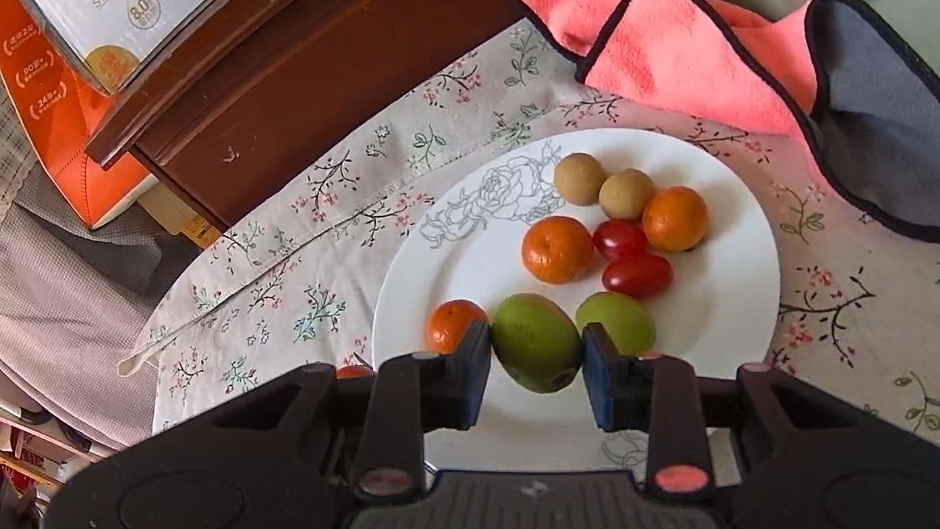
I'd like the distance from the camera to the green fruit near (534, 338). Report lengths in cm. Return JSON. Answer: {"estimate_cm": 12.9}
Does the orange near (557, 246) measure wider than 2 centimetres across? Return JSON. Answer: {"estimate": true}
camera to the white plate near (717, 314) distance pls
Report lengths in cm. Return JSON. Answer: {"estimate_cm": 20.0}
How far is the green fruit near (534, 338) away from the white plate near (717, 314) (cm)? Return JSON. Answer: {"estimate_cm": 10.6}
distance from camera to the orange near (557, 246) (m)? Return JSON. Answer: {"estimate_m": 0.228}
